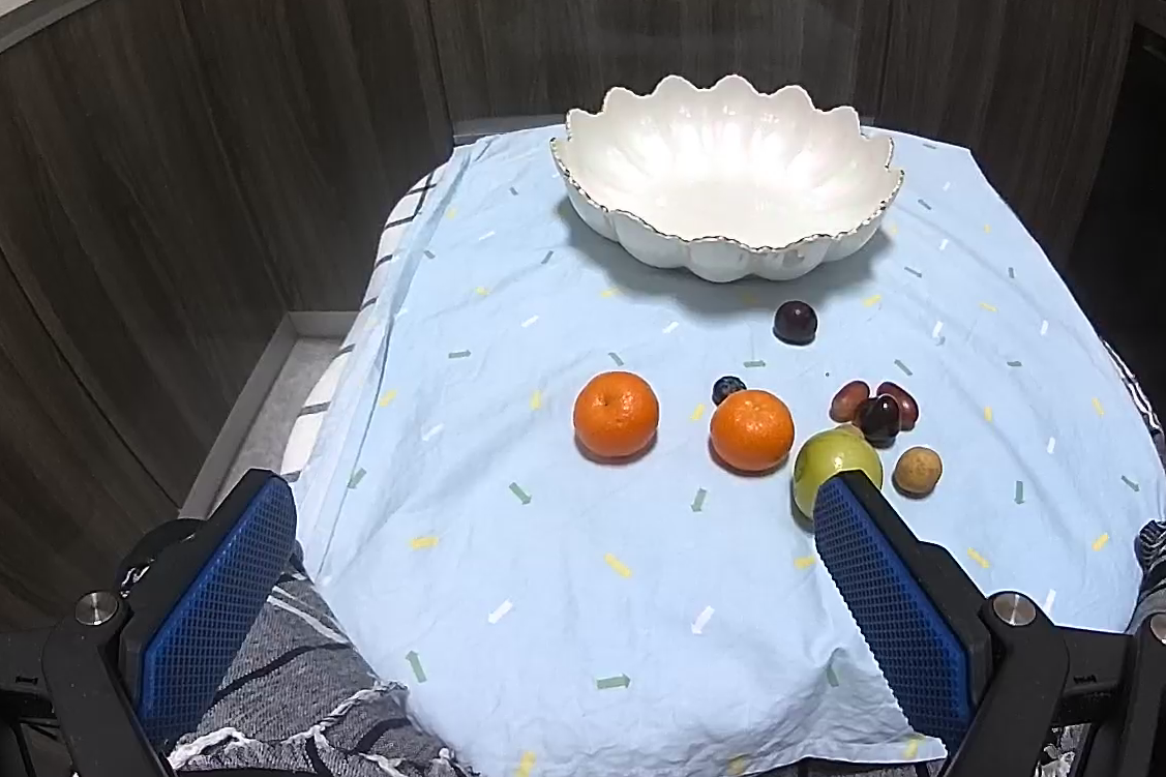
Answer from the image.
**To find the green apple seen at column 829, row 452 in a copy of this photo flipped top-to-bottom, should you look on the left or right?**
right

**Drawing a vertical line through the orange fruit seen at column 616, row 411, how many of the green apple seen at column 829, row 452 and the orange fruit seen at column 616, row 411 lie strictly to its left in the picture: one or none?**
none

